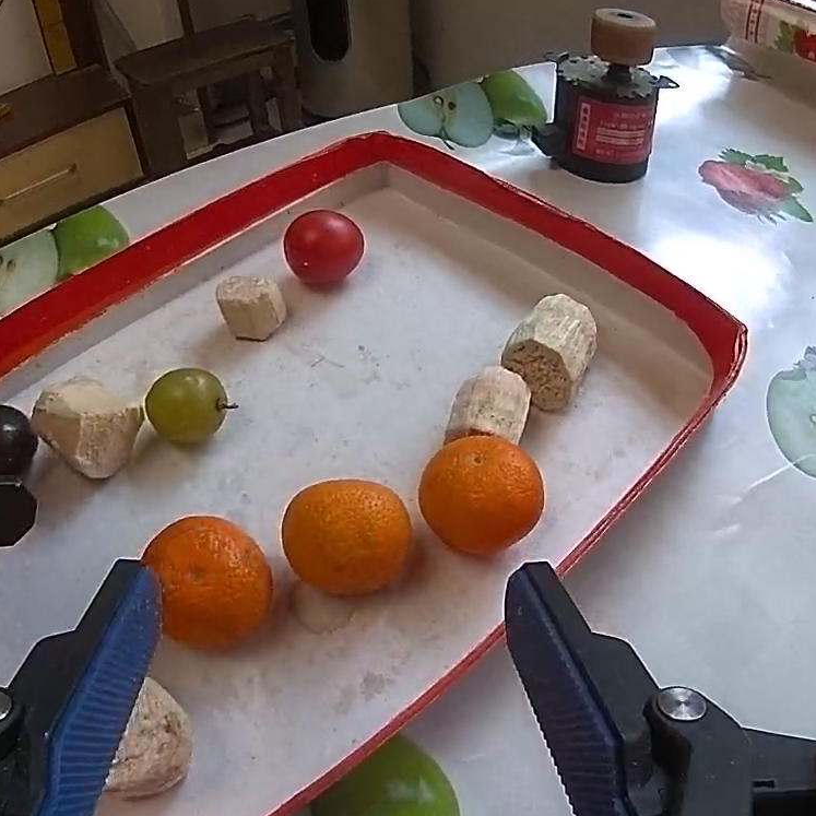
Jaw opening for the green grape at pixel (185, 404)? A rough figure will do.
about 3 centimeters

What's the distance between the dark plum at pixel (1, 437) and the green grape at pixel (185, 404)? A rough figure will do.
about 7 centimeters

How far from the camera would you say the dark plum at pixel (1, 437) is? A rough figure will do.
about 22 centimeters

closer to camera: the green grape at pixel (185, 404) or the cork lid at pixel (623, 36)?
the green grape

